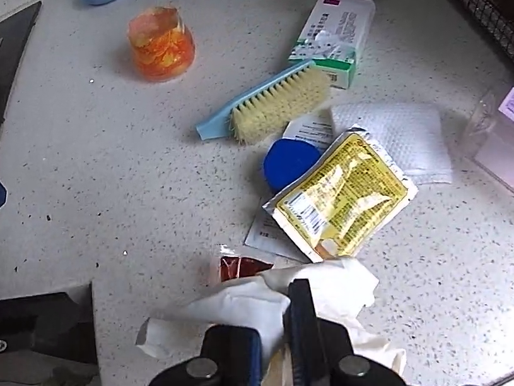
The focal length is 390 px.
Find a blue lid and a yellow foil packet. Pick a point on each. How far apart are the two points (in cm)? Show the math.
Blue lid: pixel (289, 158), depth ~ 28.0 cm
Yellow foil packet: pixel (356, 190), depth ~ 26.7 cm
Offset in the image plane ~ 5.2 cm
Depth offset = 28.0 - 26.7 = 1.3 cm
Total distance = sqrt(offset in the image plane**2 + depth offset**2) = sqrt(5.2**2 + 1.3**2) = 5.4 cm
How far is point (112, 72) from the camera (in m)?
0.39
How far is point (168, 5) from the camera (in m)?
0.44
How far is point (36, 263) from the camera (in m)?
0.29
